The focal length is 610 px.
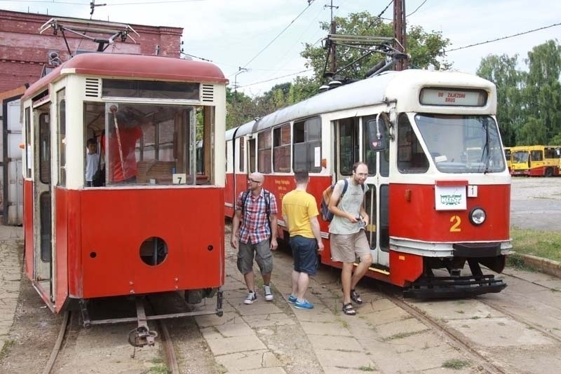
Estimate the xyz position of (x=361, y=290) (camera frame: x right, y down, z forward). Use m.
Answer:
(1.15, 1.47, 8.62)

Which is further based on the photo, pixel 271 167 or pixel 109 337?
pixel 271 167

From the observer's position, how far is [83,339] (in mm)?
6262

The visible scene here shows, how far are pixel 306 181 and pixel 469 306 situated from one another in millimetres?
2478

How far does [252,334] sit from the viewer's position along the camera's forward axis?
637 centimetres

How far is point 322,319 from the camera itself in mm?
7086

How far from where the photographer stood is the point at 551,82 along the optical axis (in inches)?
2165

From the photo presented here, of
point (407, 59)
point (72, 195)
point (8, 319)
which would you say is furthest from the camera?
point (407, 59)

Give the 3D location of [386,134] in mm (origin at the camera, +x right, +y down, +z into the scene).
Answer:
(1337, -658, 7621)

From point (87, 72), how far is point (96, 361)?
2.69 metres

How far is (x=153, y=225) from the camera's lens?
5.97 m

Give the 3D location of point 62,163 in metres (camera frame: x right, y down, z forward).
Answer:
(-2.18, -0.23, 6.05)

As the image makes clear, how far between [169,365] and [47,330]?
2.10 metres

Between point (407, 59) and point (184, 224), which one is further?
point (407, 59)

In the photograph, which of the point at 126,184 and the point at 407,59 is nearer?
the point at 126,184

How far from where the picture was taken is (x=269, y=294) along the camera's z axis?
7832 millimetres

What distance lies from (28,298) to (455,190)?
578 centimetres

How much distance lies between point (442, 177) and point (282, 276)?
144 inches

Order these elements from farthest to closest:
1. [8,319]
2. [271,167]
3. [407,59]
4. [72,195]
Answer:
1. [407,59]
2. [271,167]
3. [8,319]
4. [72,195]

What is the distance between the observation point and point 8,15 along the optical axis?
19328mm

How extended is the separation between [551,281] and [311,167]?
4.03 meters

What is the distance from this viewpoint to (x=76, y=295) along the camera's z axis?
18.9 feet

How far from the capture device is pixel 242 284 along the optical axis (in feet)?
29.6
